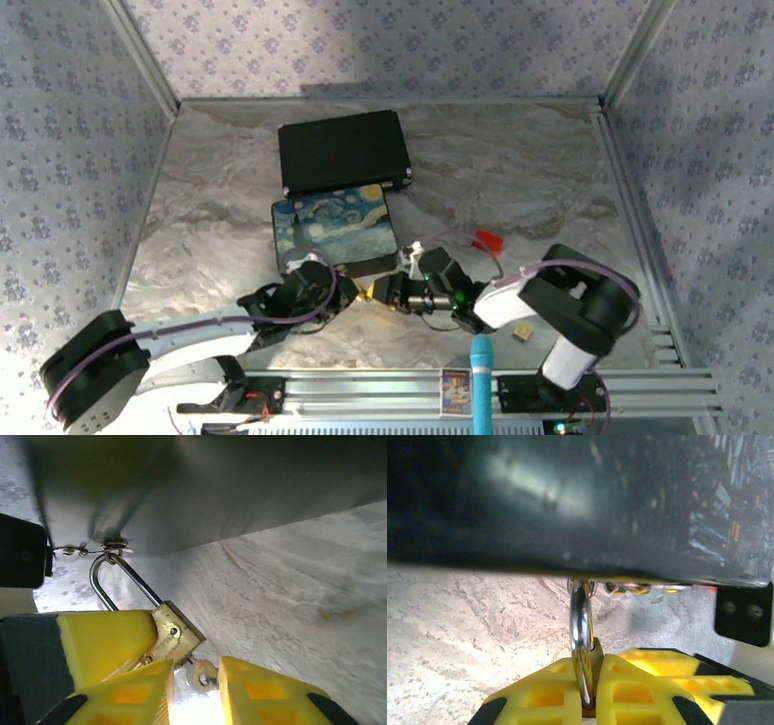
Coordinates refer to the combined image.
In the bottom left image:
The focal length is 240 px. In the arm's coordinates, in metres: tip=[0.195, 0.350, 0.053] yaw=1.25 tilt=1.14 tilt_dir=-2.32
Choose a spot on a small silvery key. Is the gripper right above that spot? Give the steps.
Small silvery key: pixel (203, 674)
Where the gripper would land: (267, 652)
Error right in the image ≈ -0.008 m
Error up in the image ≈ -0.006 m
Image right, in the arm's axes = (cos(yaw), sin(yaw)) = (cos(1.25), sin(1.25)) = (0.315, 0.949)
Image up, in the arm's axes = (-sin(yaw), cos(yaw)) = (-0.949, 0.315)
Move = error right × image right + error up × image up = -0.008 × (0.315, 0.949) + (-0.006) × (-0.949, 0.315) = (0.003, -0.009) m
Target = tip + move = (0.195, 0.350) + (0.003, -0.009) = (0.198, 0.341) m
Length of the move = √(0.003² + (-0.009)²) = 0.009 m
Lined up (within 0.02 m)? 0.009 < 0.02, so yes
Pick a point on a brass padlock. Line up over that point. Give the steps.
Brass padlock: pixel (172, 637)
Where the gripper would land: (267, 652)
Error right in the image ≈ -0.014 m
Error up in the image ≈ 0.010 m
Image right, in the arm's axes = (cos(yaw), sin(yaw)) = (cos(1.25), sin(1.25)) = (0.315, 0.949)
Image up, in the arm's axes = (-sin(yaw), cos(yaw)) = (-0.949, 0.315)
Move = error right × image right + error up × image up = -0.014 × (0.315, 0.949) + 0.010 × (-0.949, 0.315) = (-0.014, -0.010) m
Target = tip + move = (0.195, 0.350) + (-0.014, -0.010) = (0.181, 0.340) m
Length of the move = √((-0.014)² + (-0.010)²) = 0.017 m
Already lined up (within 0.02 m)? 0.017 < 0.02, so yes
